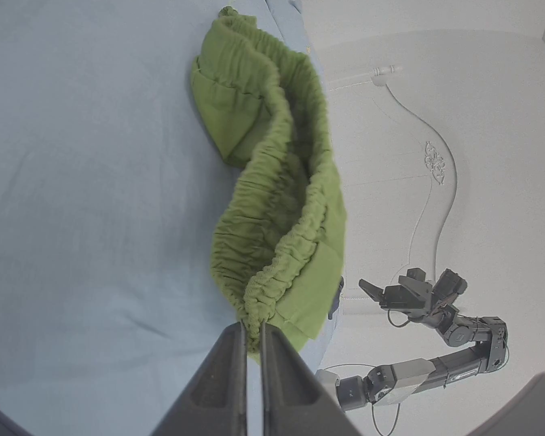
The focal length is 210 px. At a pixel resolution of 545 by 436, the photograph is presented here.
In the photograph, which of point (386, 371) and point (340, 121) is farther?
point (340, 121)

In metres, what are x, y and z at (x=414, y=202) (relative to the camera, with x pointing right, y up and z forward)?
(0.665, 0.069, 0.889)

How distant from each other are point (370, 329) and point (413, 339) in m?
0.20

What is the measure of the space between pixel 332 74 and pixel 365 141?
1.957 ft

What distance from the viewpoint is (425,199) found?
0.87m

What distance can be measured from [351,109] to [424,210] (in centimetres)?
69.4

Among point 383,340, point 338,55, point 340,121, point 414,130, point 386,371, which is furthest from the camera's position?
point 338,55

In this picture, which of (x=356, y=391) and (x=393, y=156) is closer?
(x=356, y=391)

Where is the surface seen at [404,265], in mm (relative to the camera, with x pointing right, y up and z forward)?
(596, -214, 860)

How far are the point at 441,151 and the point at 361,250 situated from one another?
652 mm

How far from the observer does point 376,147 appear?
101.1 centimetres

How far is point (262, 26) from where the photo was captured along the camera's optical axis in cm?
32.4

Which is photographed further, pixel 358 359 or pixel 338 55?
pixel 338 55

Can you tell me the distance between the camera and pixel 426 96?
0.96m

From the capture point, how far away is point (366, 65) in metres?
1.22

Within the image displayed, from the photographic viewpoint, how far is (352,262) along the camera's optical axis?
0.94 m

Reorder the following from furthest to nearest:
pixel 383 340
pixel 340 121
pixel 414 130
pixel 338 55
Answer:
pixel 338 55 > pixel 340 121 > pixel 414 130 > pixel 383 340

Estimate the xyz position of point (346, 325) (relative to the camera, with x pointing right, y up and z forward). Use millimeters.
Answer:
(342, -484, 875)

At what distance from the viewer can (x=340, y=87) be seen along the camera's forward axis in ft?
3.90

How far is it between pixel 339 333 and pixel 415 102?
4.189ft

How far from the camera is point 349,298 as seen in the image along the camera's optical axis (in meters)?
0.91

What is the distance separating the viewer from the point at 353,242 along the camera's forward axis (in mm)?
960

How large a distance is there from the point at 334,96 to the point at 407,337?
1.36 m
